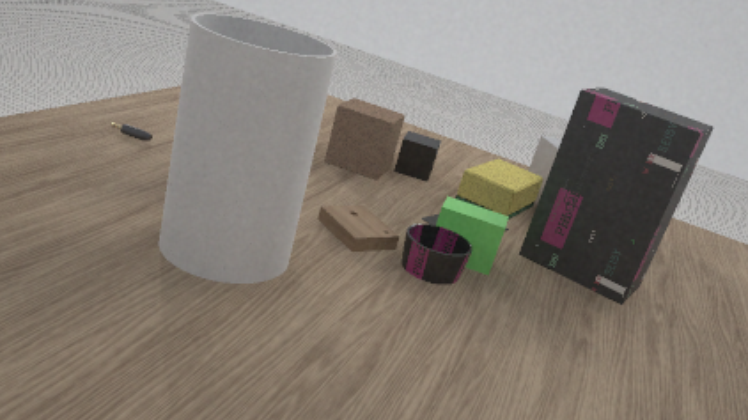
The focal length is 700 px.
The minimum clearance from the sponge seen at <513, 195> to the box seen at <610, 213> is 0.045 meters.
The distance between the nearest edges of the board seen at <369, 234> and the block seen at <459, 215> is 0.029 meters.
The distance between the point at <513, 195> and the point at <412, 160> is 0.128 meters.
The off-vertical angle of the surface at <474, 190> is 1°.
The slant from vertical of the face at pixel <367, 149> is 0°.
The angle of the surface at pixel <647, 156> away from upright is 0°.
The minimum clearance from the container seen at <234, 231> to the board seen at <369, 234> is 0.058 meters.
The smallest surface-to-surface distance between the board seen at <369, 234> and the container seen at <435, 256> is 0.011 meters.
